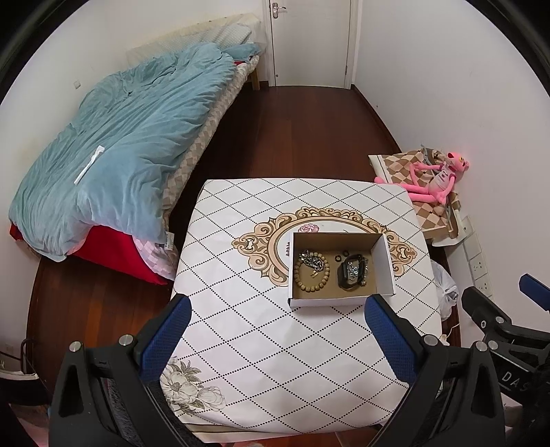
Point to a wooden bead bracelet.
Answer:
(311, 273)

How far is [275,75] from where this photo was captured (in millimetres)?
1847

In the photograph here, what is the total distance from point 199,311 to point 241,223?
212 mm

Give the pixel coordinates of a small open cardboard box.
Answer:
(383, 260)

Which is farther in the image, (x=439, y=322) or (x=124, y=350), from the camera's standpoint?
(x=439, y=322)

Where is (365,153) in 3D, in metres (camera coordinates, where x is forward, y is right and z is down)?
(1.279, 0.609, -0.548)

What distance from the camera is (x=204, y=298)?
383 millimetres

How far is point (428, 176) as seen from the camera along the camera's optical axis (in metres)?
0.79

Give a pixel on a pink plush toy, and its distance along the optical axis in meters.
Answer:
(436, 177), 0.702 meters

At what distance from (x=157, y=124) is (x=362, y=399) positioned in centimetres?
85.8

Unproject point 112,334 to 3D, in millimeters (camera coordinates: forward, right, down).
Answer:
(722, -813, 500)

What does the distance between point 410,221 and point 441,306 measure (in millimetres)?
443

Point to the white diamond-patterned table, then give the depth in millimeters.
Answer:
(261, 344), 336 millimeters

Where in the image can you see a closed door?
(309,41)

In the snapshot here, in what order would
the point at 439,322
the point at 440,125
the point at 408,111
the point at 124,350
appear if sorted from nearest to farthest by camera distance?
the point at 124,350, the point at 439,322, the point at 440,125, the point at 408,111

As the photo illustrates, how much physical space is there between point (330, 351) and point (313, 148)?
1259 millimetres

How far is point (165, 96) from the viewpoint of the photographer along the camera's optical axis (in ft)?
2.17

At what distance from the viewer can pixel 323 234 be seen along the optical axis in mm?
372

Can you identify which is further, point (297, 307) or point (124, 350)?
point (297, 307)

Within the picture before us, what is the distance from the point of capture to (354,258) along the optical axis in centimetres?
40.2

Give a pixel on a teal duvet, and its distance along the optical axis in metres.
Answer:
(119,164), 0.393 metres

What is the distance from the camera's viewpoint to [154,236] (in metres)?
0.46

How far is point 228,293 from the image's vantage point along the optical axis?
0.39m
